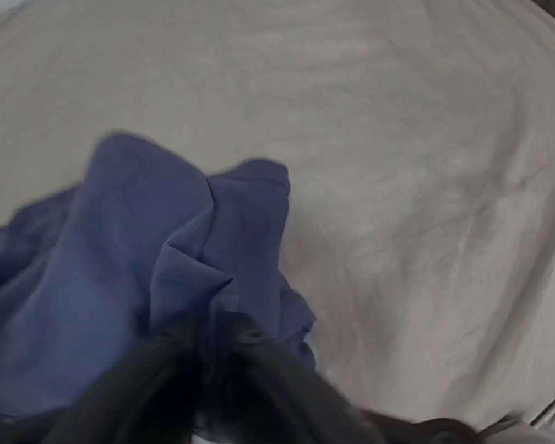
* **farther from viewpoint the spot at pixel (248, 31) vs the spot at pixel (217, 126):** spot at pixel (248, 31)
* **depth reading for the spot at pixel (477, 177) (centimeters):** 18.2
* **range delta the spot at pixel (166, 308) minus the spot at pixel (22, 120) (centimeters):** -10.9
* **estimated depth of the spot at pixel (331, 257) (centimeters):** 16.4
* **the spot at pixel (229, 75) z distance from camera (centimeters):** 23.6
